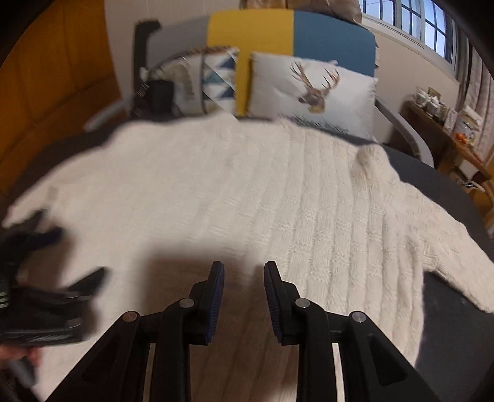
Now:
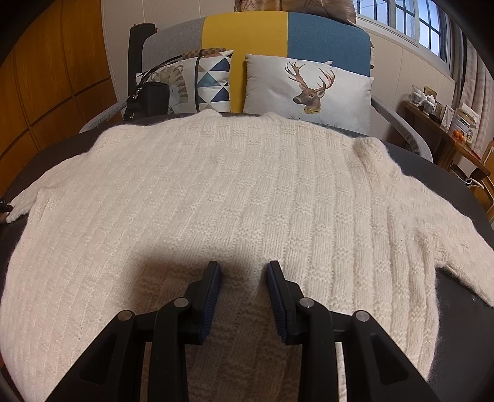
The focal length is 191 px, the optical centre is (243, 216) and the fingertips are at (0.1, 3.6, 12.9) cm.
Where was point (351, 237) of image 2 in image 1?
[348, 242]
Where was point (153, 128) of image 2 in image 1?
[169, 129]
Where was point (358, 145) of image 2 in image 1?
[361, 154]
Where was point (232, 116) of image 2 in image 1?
[245, 121]
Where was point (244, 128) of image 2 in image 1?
[258, 134]
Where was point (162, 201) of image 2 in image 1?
[182, 202]
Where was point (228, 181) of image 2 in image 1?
[242, 186]
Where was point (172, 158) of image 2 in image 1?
[190, 160]
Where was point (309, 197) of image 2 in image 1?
[313, 205]
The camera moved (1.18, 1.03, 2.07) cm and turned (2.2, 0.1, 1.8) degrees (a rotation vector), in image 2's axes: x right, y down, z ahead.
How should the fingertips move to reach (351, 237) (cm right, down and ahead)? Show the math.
In image 1: (348, 242)
Lens distortion: too large to triangulate
Depth by eye ~ 13.6 cm
Right of the camera ~ 8.8 cm
Down from the camera ~ 1.7 cm
From the fingertips = (right, down, depth) - fingertips = (8.8, 1.7, 13.6) - (0.1, 3.6, 12.9) = (8.7, -1.9, 0.7) cm
Would closing now pinch that exact spot? no
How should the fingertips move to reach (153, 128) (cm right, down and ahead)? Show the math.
In image 1: (169, 129)
Lens distortion: too large to triangulate
Depth by eye ~ 25.5 cm
Right of the camera ~ -14.1 cm
Down from the camera ~ -13.9 cm
From the fingertips = (right, down, depth) - fingertips = (-14.1, -13.9, 25.5) - (0.1, 3.6, 12.9) = (-14.2, -17.5, 12.6) cm
Would closing now pinch that exact spot? no
